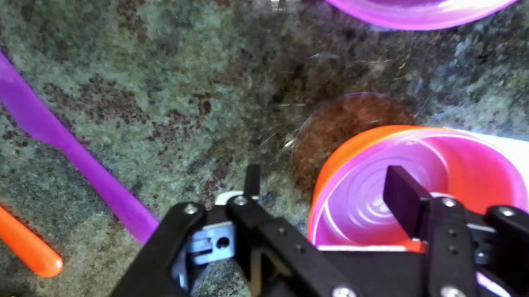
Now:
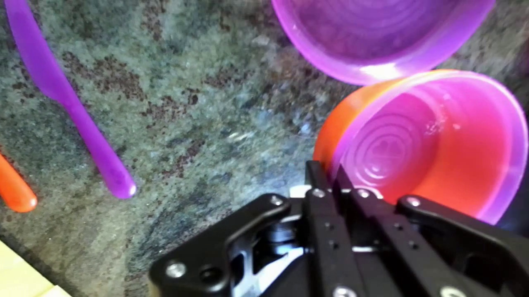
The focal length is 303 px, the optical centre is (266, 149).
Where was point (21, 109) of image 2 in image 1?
[19, 161]
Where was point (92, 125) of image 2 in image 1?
[96, 164]
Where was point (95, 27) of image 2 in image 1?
[69, 45]
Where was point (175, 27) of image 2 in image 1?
[161, 20]
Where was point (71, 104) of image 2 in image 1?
[67, 145]
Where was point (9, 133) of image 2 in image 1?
[15, 190]
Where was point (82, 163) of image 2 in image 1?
[99, 211]
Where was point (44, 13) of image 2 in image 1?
[12, 44]
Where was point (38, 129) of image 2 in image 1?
[42, 181]
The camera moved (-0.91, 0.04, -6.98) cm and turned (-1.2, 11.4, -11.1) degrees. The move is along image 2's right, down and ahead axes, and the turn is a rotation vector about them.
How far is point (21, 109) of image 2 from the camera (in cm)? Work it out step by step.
Match in image 1: (19, 161)
Lens distortion: small
With the camera's turn undone = (19, 161) rotated by (1.2, -11.4, 11.1) degrees = (-99, 92)
Parallax in x = -99 - 21 = -120 px
Pixels from centre = -99 - 266 = -365 px
Depth = (focal length * move right - pixels from centre * move ahead) / parallax = (303 * (-0.91) - (-365) * (-6.98)) / (-120) = (-275.73 - 2547.7) / (-120) = -2823.43 / (-120) = 23.5 cm
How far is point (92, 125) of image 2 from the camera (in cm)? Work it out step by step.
Match in image 1: (96, 164)
Lens distortion: small
With the camera's turn undone = (96, 164) rotated by (1.2, -11.4, 11.1) degrees = (7, 115)
Parallax in x = 7 - 92 = -85 px
Pixels from centre = 7 - 266 = -259 px
Depth = (focal length * move right - pixels from centre * move ahead) / parallax = (303 * (-0.91) - (-259) * (-6.98)) / (-85) = (-275.73 - 1807.82) / (-85) = -2083.55 / (-85) = 24.5 cm
